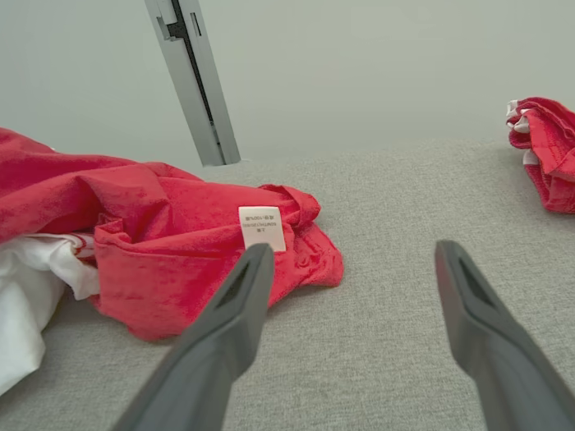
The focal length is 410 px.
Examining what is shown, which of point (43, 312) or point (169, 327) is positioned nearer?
point (169, 327)

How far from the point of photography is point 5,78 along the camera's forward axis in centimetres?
74.9

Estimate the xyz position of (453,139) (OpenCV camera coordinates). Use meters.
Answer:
(0.187, -0.086, 0.442)

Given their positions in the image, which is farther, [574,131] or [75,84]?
[75,84]

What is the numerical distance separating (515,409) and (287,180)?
359 mm

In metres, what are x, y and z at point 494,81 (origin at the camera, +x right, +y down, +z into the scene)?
(0.375, -0.245, 0.701)

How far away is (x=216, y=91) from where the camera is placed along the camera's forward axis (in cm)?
74.3

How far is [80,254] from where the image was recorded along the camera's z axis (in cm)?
25.4

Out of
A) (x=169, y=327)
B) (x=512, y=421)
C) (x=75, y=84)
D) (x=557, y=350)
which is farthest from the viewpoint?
(x=75, y=84)

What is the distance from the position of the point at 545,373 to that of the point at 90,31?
805 millimetres

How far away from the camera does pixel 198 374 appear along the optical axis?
0.071m

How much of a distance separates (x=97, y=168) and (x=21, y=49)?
611 millimetres

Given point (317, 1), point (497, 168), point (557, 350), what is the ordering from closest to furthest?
point (557, 350) → point (497, 168) → point (317, 1)

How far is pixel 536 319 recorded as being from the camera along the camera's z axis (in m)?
0.216

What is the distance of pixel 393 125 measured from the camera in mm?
757

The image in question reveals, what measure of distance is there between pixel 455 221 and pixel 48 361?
28.9 cm

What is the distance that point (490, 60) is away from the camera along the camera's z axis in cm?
68.3

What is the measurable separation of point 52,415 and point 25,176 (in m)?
0.132

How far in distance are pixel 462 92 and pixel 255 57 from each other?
0.379m

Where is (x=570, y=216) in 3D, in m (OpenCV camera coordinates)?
(0.214, 0.001, 0.283)

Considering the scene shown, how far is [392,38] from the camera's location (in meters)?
0.675

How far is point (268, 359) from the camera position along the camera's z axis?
0.229 metres
